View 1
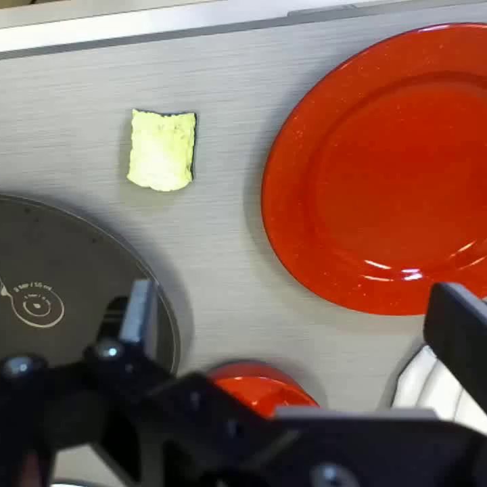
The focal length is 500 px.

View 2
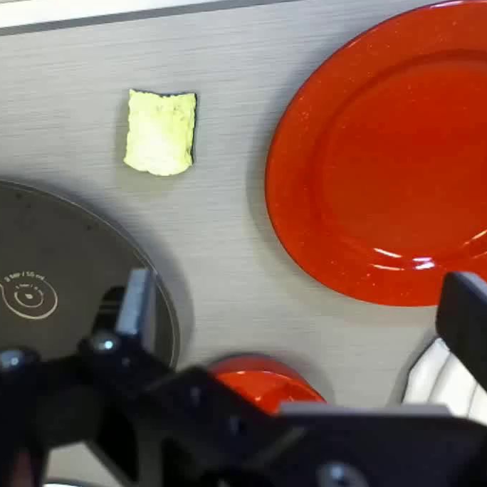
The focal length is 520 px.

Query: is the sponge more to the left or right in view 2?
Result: left
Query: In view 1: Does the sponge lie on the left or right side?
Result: left
